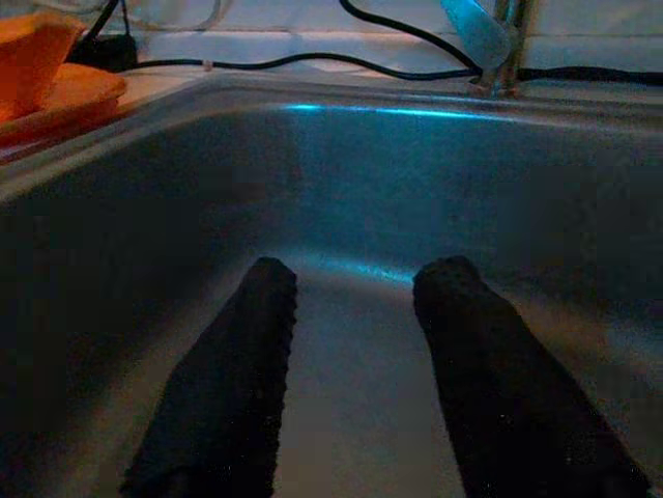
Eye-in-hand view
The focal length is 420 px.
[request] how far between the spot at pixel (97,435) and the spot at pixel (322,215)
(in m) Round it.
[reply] about 0.24 m
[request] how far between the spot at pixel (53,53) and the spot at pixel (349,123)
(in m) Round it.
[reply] about 0.22 m
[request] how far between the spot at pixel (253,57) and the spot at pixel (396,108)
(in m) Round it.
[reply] about 0.20 m
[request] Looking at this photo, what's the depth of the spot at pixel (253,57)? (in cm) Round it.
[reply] about 44 cm
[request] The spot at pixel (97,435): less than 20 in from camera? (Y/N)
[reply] Y
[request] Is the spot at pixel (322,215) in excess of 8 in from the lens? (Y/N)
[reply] Y
